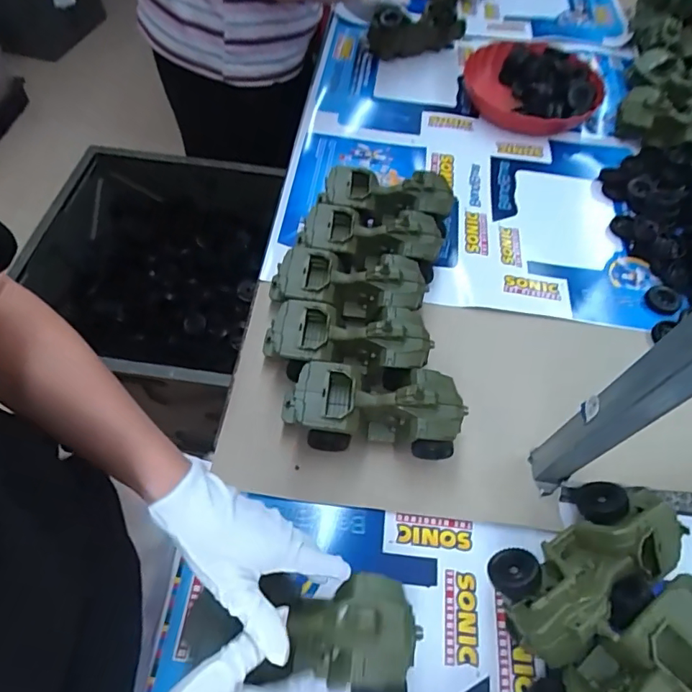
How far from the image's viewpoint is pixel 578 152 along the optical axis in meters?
0.849

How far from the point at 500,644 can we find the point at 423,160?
697 millimetres

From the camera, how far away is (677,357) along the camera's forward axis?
12.24 inches

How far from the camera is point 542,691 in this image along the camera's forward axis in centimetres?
41.0

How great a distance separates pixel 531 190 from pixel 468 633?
0.638 meters

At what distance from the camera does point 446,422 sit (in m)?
0.502

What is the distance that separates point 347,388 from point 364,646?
9.69 inches

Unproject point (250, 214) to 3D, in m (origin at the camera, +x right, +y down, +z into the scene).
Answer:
(-0.182, -0.252, 0.929)

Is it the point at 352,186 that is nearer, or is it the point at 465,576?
the point at 465,576

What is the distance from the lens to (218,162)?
0.853 metres

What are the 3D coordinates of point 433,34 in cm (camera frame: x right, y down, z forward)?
(16.1, -57.4, 89.7)

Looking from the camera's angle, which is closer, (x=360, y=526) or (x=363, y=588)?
(x=363, y=588)

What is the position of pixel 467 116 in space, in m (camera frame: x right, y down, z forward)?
(0.219, -0.411, 0.874)

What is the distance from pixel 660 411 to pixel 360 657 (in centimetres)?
29.2

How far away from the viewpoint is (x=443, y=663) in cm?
44.4

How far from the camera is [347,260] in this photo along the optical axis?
62.2 centimetres

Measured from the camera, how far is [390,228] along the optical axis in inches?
24.84

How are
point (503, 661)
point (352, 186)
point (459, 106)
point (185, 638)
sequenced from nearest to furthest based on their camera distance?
point (185, 638)
point (503, 661)
point (352, 186)
point (459, 106)

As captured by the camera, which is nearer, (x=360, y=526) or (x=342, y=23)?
(x=360, y=526)

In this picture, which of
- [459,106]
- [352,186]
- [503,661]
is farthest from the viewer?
[459,106]

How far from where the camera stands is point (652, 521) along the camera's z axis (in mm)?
422

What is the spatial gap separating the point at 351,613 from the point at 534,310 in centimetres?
45.0

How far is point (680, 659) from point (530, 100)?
2.750 ft
